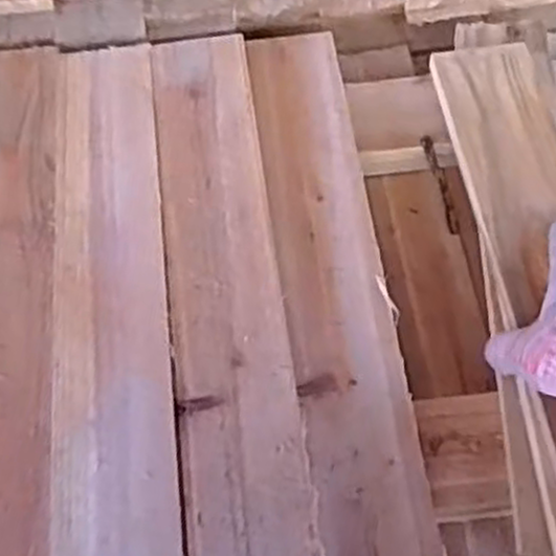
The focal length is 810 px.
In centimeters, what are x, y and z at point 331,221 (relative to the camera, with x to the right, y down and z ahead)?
(4.3, -4.3, 64.2)

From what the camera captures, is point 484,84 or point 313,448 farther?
point 484,84

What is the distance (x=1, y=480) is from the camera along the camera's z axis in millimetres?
535

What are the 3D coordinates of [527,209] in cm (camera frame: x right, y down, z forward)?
(18.6, -5.0, 59.6)

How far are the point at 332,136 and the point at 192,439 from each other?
0.936ft

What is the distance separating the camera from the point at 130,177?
0.660m

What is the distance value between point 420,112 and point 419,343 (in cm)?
21.5

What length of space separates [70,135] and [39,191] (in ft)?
0.197

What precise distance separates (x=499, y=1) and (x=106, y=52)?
0.373 m

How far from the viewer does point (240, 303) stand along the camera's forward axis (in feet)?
1.957

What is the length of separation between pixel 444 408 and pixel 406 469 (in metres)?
0.064

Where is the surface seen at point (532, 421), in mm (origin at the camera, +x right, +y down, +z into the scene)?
(171, 97, 531)

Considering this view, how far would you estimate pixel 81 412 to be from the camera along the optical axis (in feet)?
1.828

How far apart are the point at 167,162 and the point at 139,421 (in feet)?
0.716

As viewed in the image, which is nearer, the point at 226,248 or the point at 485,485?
the point at 485,485

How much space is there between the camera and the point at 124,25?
768 millimetres

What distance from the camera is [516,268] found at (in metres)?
0.568

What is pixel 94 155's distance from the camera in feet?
2.211

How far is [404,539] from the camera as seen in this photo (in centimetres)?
51.1

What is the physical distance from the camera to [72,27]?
2.508 ft
